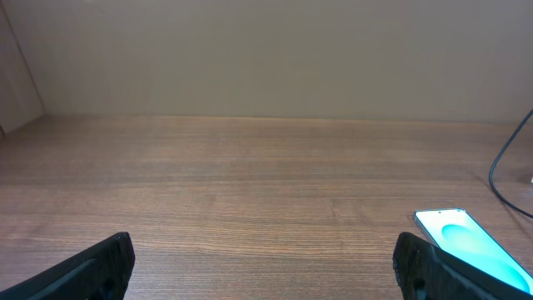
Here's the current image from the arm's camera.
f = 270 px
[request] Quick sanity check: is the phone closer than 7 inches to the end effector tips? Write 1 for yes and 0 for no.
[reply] 0
